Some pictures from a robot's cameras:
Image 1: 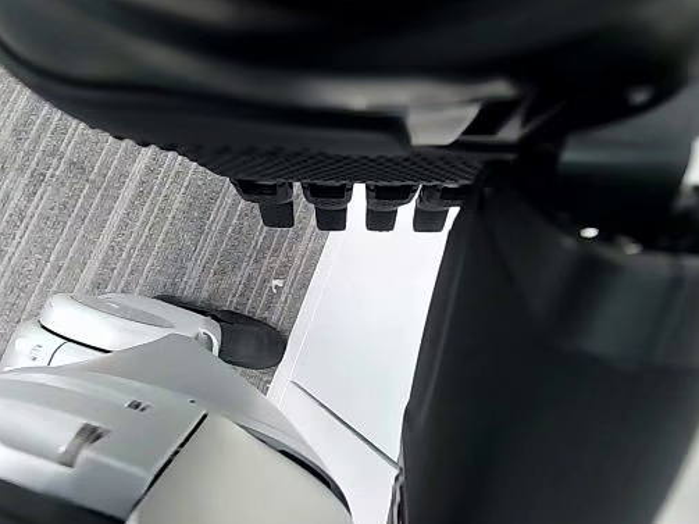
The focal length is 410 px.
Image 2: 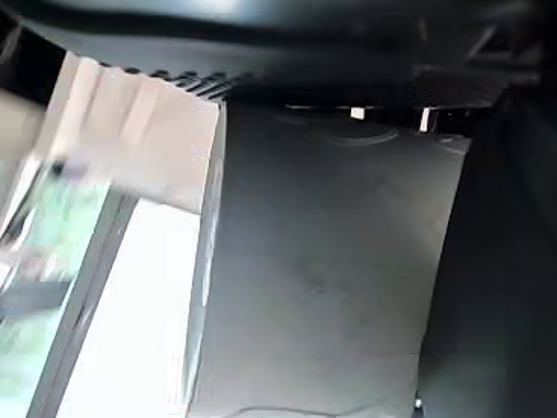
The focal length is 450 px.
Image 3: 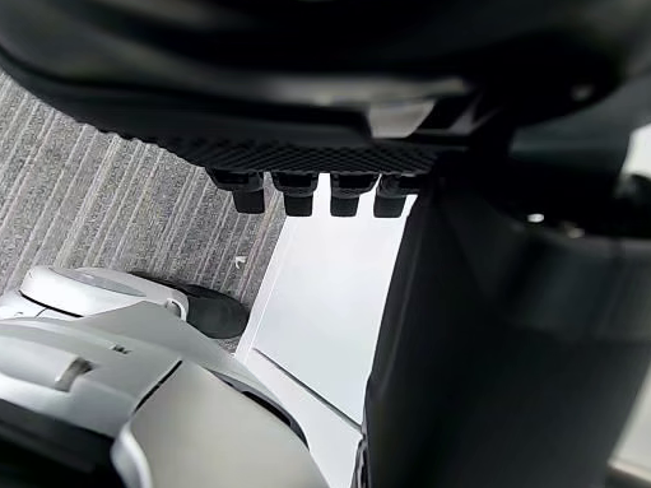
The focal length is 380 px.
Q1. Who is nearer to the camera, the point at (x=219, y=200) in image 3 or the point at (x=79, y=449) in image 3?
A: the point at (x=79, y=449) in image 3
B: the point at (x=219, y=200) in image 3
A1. A

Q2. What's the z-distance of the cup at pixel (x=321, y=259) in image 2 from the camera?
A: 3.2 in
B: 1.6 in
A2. A

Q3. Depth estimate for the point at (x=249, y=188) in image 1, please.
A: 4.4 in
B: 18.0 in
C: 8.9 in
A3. A

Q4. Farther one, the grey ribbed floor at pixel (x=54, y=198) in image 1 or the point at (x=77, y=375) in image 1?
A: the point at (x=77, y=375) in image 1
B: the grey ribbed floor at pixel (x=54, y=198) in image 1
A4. B

